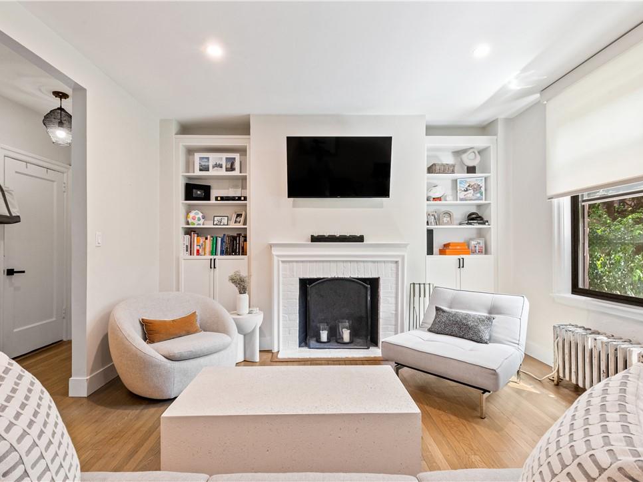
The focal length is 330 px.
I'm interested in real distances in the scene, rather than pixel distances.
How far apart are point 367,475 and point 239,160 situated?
352cm

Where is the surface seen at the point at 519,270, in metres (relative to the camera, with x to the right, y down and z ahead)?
(2.19, 0.33, 3.69)

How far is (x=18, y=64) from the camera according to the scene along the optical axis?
2.64 metres

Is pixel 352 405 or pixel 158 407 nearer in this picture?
pixel 352 405

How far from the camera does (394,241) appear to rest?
3.76 meters

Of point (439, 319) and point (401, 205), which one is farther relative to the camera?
point (401, 205)

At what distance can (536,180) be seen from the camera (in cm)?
341

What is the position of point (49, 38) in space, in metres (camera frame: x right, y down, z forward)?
(-1.85, -1.37, 2.23)

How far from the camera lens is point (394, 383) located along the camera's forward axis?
1810 mm

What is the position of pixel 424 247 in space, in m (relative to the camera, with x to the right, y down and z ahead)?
(1.17, 0.07, 3.78)

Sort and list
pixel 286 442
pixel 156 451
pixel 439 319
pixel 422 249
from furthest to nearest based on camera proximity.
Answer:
1. pixel 422 249
2. pixel 439 319
3. pixel 156 451
4. pixel 286 442

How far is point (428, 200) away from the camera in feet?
13.2

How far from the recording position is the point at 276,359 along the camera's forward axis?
133 inches

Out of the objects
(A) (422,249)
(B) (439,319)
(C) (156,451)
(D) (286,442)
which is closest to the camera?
(D) (286,442)

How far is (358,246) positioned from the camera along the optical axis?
11.9 ft

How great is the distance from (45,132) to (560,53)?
5017mm

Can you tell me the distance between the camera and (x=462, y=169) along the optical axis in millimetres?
4170

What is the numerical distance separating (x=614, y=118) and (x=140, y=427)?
3.86 m

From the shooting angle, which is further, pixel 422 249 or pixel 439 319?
pixel 422 249

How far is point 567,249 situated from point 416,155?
173cm

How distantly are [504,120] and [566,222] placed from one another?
57.5 inches

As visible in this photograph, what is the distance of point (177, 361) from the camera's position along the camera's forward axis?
2.44 metres

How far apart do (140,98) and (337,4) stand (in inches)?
88.4
